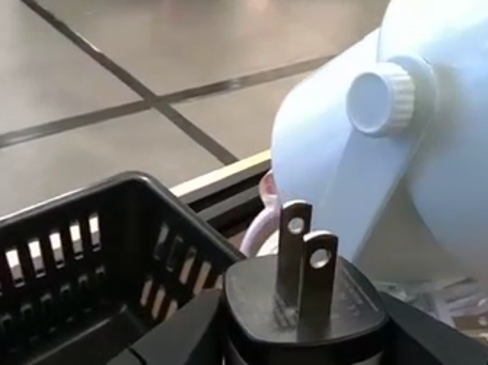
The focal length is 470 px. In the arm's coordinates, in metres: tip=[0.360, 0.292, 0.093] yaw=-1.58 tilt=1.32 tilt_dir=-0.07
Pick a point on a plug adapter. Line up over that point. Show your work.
Plug adapter: pixel (308, 316)
Where the gripper would land: (294, 320)
Offset right in the picture ≈ -0.003 m
Offset up in the picture ≈ -0.014 m
Picture right, in the arm's axes = (cos(yaw), sin(yaw)) = (cos(-1.58), sin(-1.58)) = (-0.009, -1.000)
Picture up, in the arm's axes = (-sin(yaw), cos(yaw)) = (1.000, -0.009)
Move = offset right × picture right + offset up × picture up = -0.003 × (-0.009, -1.000) + (-0.014) × (1.000, -0.009) = (-0.014, 0.003) m
Target = tip + move = (0.360, 0.292) + (-0.014, 0.003) = (0.346, 0.295) m
Length of the move = √((-0.014)² + 0.003²) = 0.014 m
Lined up already (within 0.02 m)? 0.014 < 0.02, so yes
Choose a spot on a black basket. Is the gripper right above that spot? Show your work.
Black basket: pixel (128, 246)
Where the gripper would land: (294, 320)
Offset right in the picture ≈ -0.050 m
Offset up in the picture ≈ 0.064 m
Picture right, in the arm's axes = (cos(yaw), sin(yaw)) = (cos(-1.58), sin(-1.58)) = (-0.009, -1.000)
Picture up, in the arm's axes = (-sin(yaw), cos(yaw)) = (1.000, -0.009)
Move = offset right × picture right + offset up × picture up = -0.050 × (-0.009, -1.000) + 0.064 × (1.000, -0.009) = (0.064, 0.049) m
Target = tip + move = (0.360, 0.292) + (0.064, 0.049) = (0.424, 0.341) m
Length of the move = √(0.064² + 0.049²) = 0.081 m
Lined up (within 0.02 m)? 0.081 ≥ 0.02, so no
